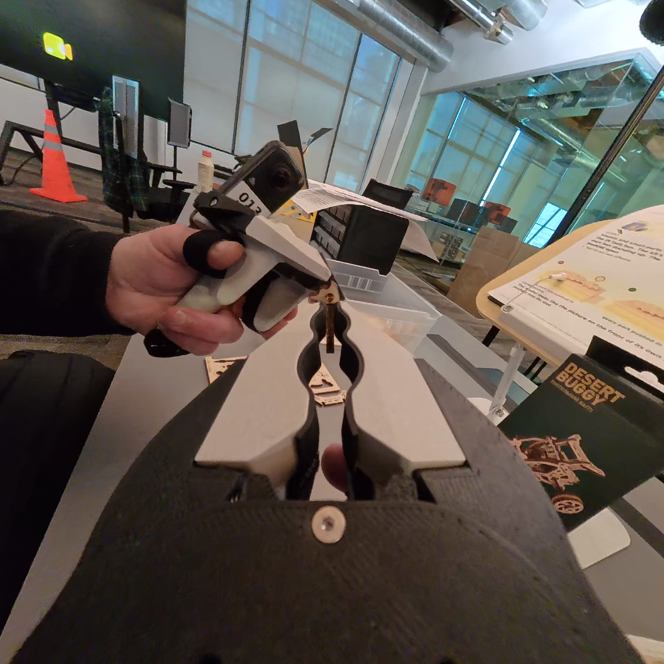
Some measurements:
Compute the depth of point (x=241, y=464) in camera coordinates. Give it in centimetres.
6.3

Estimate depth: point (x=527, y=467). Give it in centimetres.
6.3

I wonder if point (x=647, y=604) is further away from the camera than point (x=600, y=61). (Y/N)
N.

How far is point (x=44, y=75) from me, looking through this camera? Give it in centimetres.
239.1

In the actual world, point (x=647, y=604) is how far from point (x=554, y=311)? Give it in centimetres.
29.3

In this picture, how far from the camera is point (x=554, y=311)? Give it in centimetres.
33.5

